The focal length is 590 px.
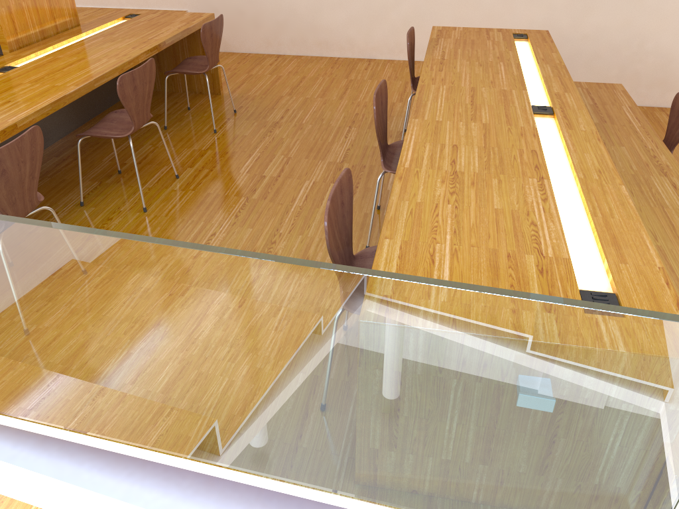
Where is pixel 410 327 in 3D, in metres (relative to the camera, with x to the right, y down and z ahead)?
(0.15, 0.16, 1.28)

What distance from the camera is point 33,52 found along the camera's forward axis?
3434 mm

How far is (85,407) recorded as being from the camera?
1769mm

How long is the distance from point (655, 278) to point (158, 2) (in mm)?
5492

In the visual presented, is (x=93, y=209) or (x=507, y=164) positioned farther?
(x=93, y=209)

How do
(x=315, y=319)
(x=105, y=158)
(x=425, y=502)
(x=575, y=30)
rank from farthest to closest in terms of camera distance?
(x=575, y=30) > (x=105, y=158) > (x=425, y=502) > (x=315, y=319)

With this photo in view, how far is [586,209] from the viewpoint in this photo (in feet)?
6.04

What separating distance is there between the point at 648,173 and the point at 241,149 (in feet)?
7.63

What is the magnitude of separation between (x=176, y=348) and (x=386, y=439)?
1.92 ft

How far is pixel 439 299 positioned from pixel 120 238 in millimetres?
742

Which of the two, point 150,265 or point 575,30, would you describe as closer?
point 150,265

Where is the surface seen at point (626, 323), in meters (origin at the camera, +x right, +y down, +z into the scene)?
(0.55, 0.13, 1.13)

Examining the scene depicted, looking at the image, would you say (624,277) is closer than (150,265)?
No

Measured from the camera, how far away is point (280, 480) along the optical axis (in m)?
1.71

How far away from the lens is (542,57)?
331 centimetres

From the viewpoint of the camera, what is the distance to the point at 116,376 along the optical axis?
1647mm

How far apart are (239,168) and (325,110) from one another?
3.74 feet

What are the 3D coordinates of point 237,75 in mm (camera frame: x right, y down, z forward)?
(-889, -1567, 5138)

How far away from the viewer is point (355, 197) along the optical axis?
3.20 metres

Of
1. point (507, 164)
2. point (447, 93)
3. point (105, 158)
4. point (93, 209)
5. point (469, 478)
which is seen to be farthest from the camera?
point (105, 158)

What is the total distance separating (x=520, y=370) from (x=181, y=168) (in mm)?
2724

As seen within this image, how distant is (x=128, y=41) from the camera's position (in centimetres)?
366

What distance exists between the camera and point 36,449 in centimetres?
203
